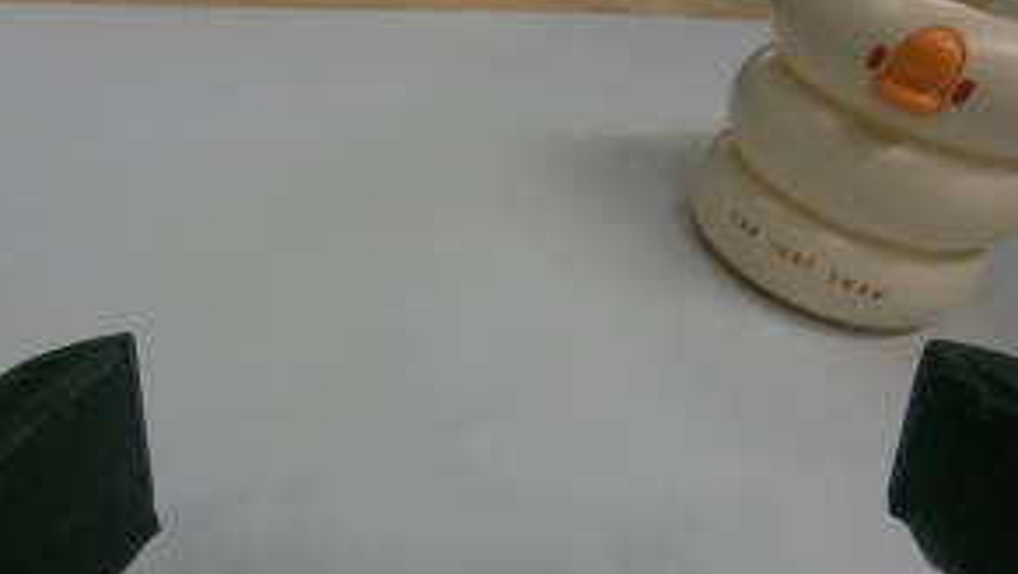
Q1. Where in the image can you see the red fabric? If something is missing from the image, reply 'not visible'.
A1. not visible

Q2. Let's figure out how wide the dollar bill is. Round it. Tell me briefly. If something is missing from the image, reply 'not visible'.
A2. not visible

